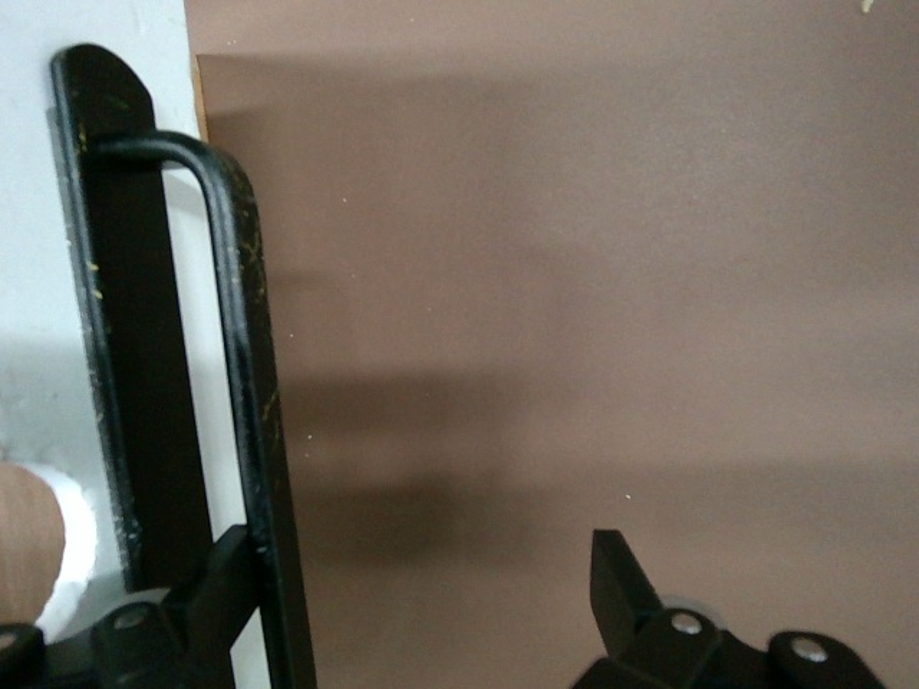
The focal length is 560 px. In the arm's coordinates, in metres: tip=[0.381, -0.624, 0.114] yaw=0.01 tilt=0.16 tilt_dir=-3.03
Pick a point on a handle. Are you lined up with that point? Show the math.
Handle: at (246, 373)
Where the gripper would land: (483, 446)
Error right in the image ≈ -0.032 m
Error up in the image ≈ 0.061 m
Image right, in the arm's axes = (cos(yaw), sin(yaw)) = (cos(0.01), sin(0.01)) = (1.000, 0.010)
Image up, in the arm's axes = (-sin(yaw), cos(yaw)) = (-0.010, 1.000)
Move = error right × image right + error up × image up = -0.032 × (1.000, 0.010) + 0.061 × (-0.010, 1.000) = (-0.033, 0.061) m
New position = tip + move = (0.381, -0.624) + (-0.033, 0.061) = (0.348, -0.563) m
Length of the move = √((-0.033)² + 0.061²) = 0.069 m
Lined up (within 0.02 m)? 0.069 ≥ 0.02, so no
